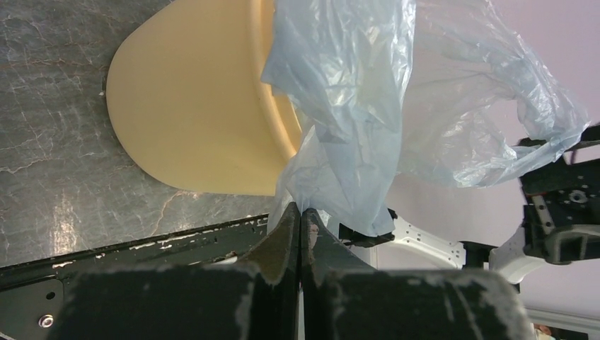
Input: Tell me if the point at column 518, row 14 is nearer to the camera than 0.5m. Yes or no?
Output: No.
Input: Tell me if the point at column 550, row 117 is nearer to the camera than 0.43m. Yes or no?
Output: Yes.
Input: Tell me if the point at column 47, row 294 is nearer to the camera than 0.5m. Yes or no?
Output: Yes.
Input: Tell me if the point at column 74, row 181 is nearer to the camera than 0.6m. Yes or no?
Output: Yes.
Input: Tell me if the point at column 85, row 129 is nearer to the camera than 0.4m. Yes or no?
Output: Yes.
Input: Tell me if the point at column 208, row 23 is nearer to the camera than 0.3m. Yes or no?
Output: Yes.
